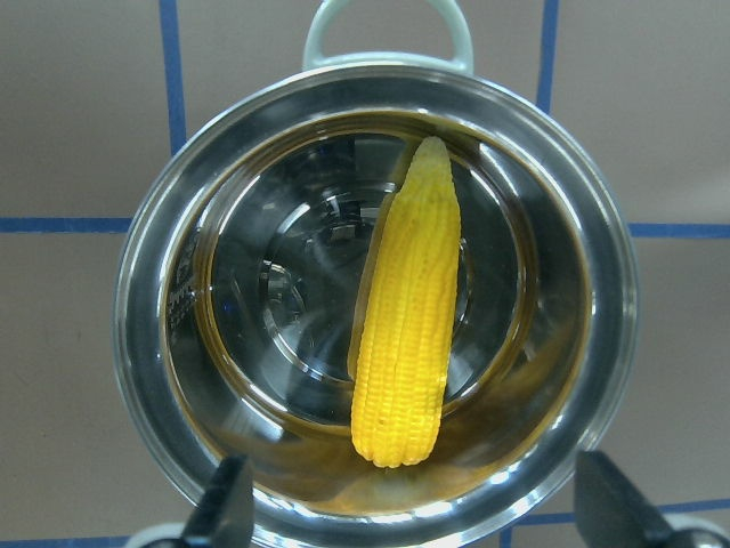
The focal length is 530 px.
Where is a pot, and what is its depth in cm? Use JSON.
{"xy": [252, 228], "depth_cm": 30.7}
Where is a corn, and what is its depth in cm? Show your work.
Position in the image: (404, 348)
Opposite edges: (388, 466), (423, 140)
Size in the image = sqrt((423 - 388)^2 + (466 - 140)^2) = 328 px
Real size: about 17.8 cm
Depth = focal length * real size / size in the image = 530 * 17.8 / 328 = 28.8 cm
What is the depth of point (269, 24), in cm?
32.3
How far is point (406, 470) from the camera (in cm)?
30.3
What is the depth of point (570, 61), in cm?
34.4
